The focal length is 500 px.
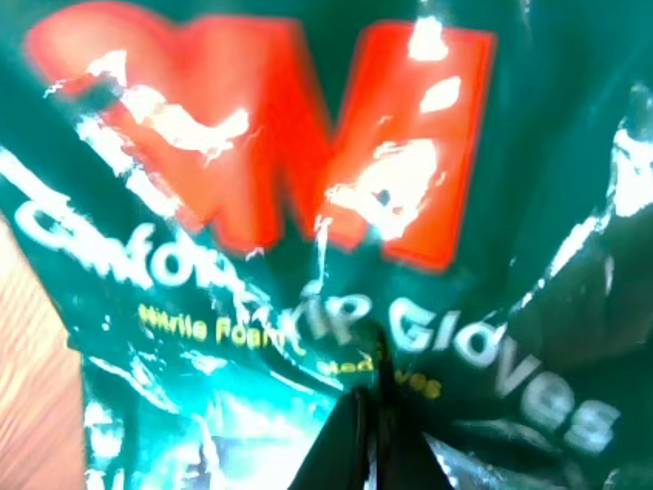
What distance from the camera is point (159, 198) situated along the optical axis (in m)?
0.111

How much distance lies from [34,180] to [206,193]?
0.151 ft

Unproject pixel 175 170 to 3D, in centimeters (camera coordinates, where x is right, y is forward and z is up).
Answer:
(-3.1, 10.7, 1.6)

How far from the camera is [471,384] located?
9.5 cm

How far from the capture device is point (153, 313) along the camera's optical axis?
4.79 inches

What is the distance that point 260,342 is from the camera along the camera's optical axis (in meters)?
0.110

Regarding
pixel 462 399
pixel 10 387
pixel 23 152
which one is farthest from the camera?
pixel 10 387

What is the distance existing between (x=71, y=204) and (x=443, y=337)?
0.291 ft

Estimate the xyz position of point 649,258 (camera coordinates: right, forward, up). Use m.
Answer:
(0.055, 0.080, -0.002)

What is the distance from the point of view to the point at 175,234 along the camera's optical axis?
0.112 metres

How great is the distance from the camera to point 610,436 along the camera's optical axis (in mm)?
94

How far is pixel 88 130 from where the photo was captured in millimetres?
112

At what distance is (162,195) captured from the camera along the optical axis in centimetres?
11.0

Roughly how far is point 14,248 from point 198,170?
0.233ft

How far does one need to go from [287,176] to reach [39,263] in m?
0.077

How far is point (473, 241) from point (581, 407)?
1.55 inches

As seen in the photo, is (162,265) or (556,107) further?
(162,265)

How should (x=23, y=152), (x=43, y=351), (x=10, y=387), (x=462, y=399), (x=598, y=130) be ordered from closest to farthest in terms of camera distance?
(x=598, y=130) < (x=462, y=399) < (x=23, y=152) < (x=43, y=351) < (x=10, y=387)

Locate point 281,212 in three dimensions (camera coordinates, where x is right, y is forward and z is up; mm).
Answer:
(-9, 101, 7)

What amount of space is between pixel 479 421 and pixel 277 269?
50mm

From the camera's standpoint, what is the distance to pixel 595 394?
0.092m

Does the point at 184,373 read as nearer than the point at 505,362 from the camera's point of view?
No

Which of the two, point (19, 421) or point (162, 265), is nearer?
point (162, 265)
